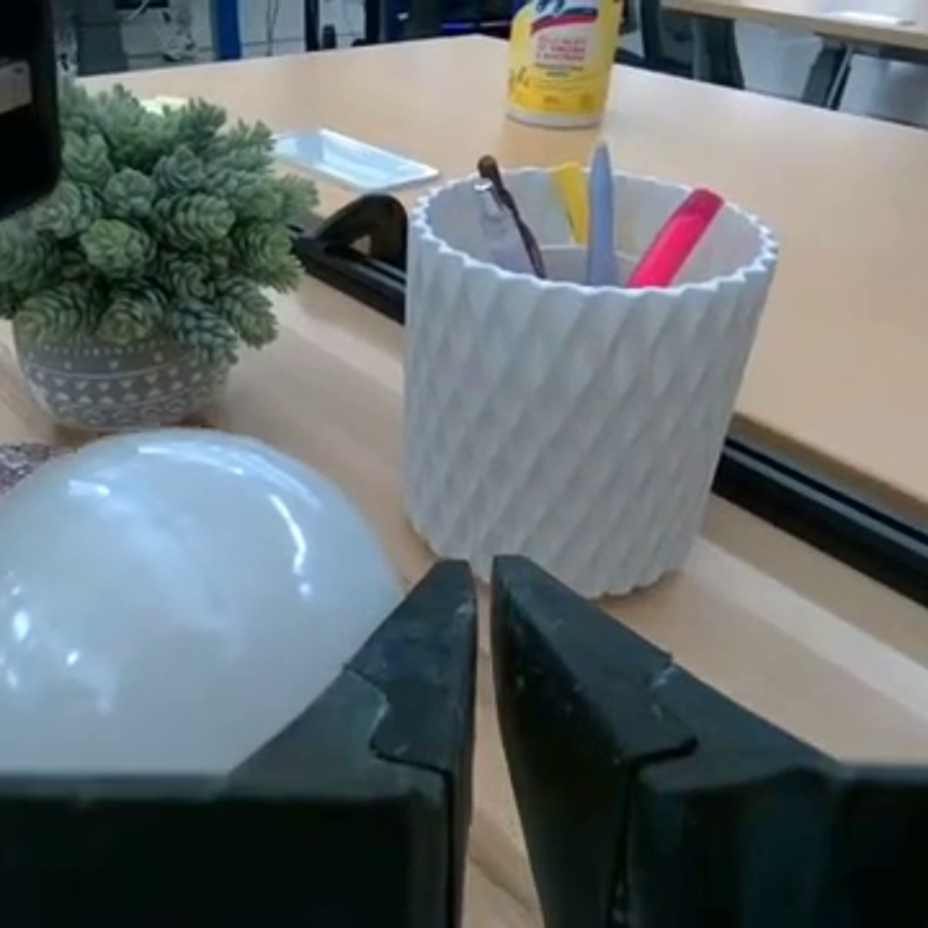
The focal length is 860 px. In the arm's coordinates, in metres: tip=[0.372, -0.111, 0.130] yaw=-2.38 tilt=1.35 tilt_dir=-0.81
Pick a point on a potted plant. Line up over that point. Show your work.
Potted plant: pixel (130, 271)
Where the gripper would land: below the image
Error right in the image ~ -0.111 m
Error up in the image ~ 0.208 m
Image right, in the arm's axes = (cos(yaw), sin(yaw)) = (cos(-2.38), sin(-2.38)) = (-0.724, -0.690)
Image up, in the arm's axes = (-sin(yaw), cos(yaw)) = (0.690, -0.724)
Move = error right * image right + error up * image up = -0.111 * (-0.724, -0.690) + 0.208 * (0.690, -0.724) = (0.224, -0.074) m
New position = tip + move = (0.372, -0.111) + (0.224, -0.074) = (0.596, -0.185) m
Length of the move = sqrt(0.224**2 + (-0.074)**2) = 0.236 m
Lined up before moving (within 0.02 m)? 0.236 >= 0.02, so no
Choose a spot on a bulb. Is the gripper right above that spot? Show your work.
Bulb: pixel (94, 619)
Where the gripper would land: below the image
Error right in the image ~ -0.046 m
Error up in the image ~ -0.013 m, after correcting for the viewing angle (in raw pixels, the point is above the landing spot)
Image right, in the arm's axes = (cos(yaw), sin(yaw)) = (cos(-2.38), sin(-2.38)) = (-0.724, -0.690)
Image up, in the arm's axes = (-sin(yaw), cos(yaw)) = (0.690, -0.724)
Move = error right * image right + error up * image up = -0.046 * (-0.724, -0.690) + (-0.013) * (0.690, -0.724) = (0.024, 0.041) m
New position = tip + move = (0.372, -0.111) + (0.024, 0.041) = (0.396, -0.070) m
Length of the move = sqrt(0.024**2 + 0.041**2) = 0.048 m
Lined up (within 0.02 m)? 0.048 >= 0.02, so no
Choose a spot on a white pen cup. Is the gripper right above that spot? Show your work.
White pen cup: pixel (576, 377)
Where the gripper would land: below the image
Error right in the image ~ 0.034 m
Error up in the image ~ 0.129 m
Image right, in the arm's axes = (cos(yaw), sin(yaw)) = (cos(-2.38), sin(-2.38)) = (-0.724, -0.690)
Image up, in the arm's axes = (-sin(yaw), cos(yaw)) = (0.690, -0.724)
Move = error right * image right + error up * image up = 0.034 * (-0.724, -0.690) + 0.129 * (0.690, -0.724) = (0.064, -0.117) m
New position = tip + move = (0.372, -0.111) + (0.064, -0.117) = (0.436, -0.228) m
Length of the move = sqrt(0.064**2 + (-0.117)**2) = 0.133 m
Lined up (within 0.02 m)? 0.133 >= 0.02, so no
